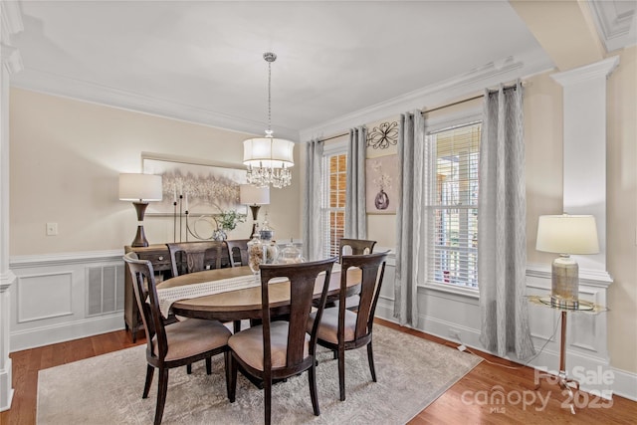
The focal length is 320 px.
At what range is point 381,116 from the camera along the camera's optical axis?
396 cm

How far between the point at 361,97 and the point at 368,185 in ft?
3.56

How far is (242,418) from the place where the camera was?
2.01 m

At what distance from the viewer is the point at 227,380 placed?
87.7 inches

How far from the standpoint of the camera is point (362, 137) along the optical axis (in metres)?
4.12

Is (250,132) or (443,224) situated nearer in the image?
(443,224)

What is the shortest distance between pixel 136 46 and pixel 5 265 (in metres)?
1.87

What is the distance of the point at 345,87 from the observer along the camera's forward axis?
134 inches

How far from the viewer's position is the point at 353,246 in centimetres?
331

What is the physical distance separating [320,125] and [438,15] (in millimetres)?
2745

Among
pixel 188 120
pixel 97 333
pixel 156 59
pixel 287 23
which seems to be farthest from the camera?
pixel 188 120

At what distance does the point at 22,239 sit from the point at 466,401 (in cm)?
413

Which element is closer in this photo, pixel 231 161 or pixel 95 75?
pixel 95 75

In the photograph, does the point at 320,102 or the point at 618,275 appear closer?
the point at 618,275

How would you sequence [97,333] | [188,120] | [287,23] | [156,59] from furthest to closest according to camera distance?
[188,120], [97,333], [156,59], [287,23]

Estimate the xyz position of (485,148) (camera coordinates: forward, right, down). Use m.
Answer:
(2.88, 1.52, -0.58)

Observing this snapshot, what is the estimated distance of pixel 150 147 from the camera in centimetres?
381

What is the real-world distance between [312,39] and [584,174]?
7.64ft

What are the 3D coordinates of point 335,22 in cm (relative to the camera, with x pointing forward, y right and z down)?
(223, 12, -134)

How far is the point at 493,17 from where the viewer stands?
2.19 meters

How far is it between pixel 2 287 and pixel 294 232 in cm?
354

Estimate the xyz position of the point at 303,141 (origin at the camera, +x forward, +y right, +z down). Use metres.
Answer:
(5.18, -0.25, -1.16)

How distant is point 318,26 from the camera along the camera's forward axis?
2273 mm
